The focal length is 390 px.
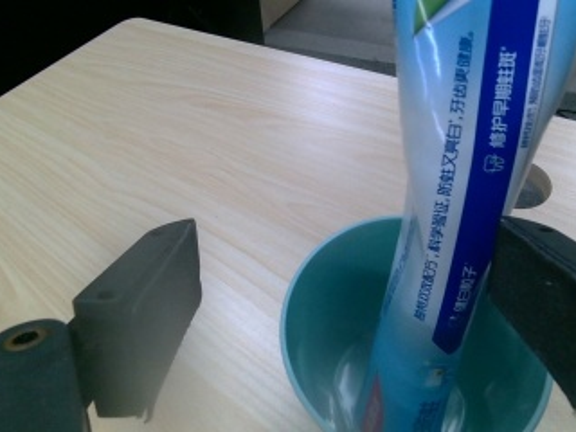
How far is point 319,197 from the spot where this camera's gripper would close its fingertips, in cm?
18.9

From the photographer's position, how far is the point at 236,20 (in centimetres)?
144.2

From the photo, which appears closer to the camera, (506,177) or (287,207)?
(506,177)

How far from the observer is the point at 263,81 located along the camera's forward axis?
16.07 inches

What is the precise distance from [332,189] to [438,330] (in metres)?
0.194

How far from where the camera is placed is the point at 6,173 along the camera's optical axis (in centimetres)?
39.1

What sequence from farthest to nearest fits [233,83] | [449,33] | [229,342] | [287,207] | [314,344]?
[233,83] → [287,207] → [229,342] → [314,344] → [449,33]

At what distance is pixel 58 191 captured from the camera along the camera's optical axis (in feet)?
1.180

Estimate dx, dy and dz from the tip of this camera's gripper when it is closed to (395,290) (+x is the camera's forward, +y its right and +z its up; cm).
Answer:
(1.9, 2.1, -1.9)

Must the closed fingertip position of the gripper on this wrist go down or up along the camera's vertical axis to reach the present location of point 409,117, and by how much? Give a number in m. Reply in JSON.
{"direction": "up", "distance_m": 0.033}

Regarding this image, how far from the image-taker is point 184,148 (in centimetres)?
36.4

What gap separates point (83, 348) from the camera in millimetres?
66

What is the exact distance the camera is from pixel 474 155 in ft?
0.314

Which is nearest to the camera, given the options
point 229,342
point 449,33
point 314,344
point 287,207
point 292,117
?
point 449,33

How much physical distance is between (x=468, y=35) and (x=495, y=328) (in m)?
0.111

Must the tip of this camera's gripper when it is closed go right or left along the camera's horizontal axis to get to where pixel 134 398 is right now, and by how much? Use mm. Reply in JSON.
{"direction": "left", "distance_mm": 42}

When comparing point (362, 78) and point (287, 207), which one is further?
point (362, 78)

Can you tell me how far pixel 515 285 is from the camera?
0.080 metres

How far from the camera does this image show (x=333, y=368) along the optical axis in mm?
200

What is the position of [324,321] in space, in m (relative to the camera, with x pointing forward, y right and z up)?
(0.177, 0.017, -0.048)

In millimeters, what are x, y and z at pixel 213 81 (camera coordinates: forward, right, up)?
(425, -79, 144)

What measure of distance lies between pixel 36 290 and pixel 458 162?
307 millimetres

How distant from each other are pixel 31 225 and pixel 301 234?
0.232 m

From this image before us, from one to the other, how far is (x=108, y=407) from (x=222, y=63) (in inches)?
16.96

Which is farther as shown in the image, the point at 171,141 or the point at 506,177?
the point at 171,141

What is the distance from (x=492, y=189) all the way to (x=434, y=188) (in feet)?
0.047

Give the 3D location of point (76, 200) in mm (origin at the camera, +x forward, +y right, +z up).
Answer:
(347, -182, 13)
